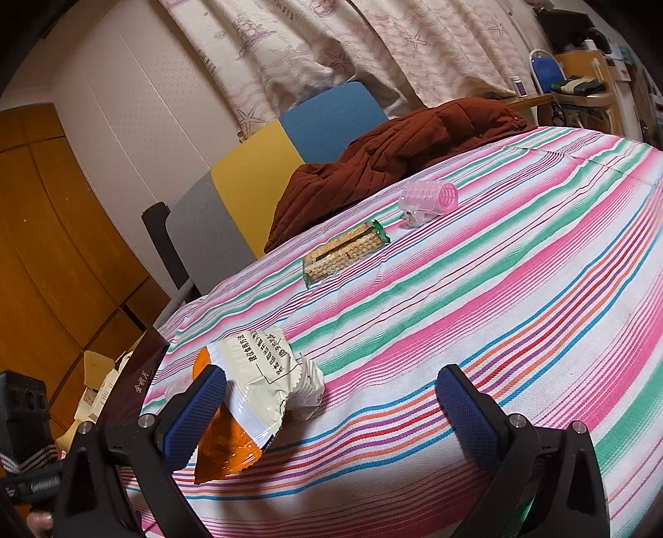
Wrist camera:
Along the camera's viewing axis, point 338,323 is 8 in out.
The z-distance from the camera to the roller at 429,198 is 10 in.
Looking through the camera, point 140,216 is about 48 in away.
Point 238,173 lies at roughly 36 in from the camera.
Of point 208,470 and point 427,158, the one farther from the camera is point 427,158.
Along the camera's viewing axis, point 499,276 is 6 in out.
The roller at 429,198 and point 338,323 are 6 in apart.
